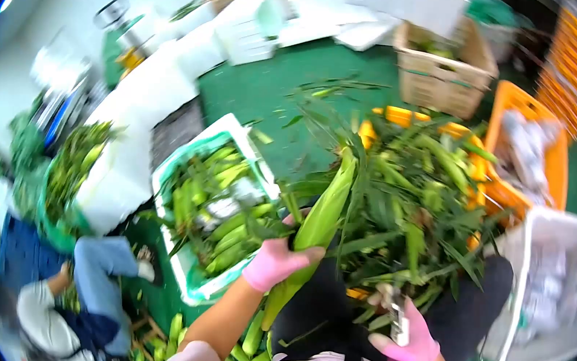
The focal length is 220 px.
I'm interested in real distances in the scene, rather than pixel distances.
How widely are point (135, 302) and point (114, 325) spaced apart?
0.41m

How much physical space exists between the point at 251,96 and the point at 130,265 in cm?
126.3

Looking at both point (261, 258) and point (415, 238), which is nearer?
point (261, 258)

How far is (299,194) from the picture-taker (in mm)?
367

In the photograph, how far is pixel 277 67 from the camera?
1.50m

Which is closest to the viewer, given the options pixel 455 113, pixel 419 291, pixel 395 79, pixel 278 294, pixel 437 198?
pixel 278 294

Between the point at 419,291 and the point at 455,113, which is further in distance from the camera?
the point at 455,113

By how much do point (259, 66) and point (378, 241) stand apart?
1568 millimetres

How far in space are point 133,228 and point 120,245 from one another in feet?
1.79

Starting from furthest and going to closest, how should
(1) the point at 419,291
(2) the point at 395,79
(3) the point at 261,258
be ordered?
(2) the point at 395,79 → (1) the point at 419,291 → (3) the point at 261,258

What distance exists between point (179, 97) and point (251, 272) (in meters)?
1.61

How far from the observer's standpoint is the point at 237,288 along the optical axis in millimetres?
327

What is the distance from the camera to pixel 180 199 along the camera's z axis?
0.84m

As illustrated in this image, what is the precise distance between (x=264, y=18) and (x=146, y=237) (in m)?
1.98

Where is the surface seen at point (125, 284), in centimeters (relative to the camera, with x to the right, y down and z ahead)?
(-103.7, 65.1, 101.5)

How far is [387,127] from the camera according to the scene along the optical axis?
26.66 inches

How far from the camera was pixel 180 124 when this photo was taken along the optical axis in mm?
1280

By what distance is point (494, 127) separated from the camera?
0.54m

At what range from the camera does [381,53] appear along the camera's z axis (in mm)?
1312

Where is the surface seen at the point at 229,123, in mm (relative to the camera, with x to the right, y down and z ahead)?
(-236, -229, 854)

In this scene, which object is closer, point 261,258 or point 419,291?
point 261,258

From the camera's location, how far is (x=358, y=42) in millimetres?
1179

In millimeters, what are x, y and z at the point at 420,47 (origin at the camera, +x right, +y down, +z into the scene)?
(804, -821, 1017)
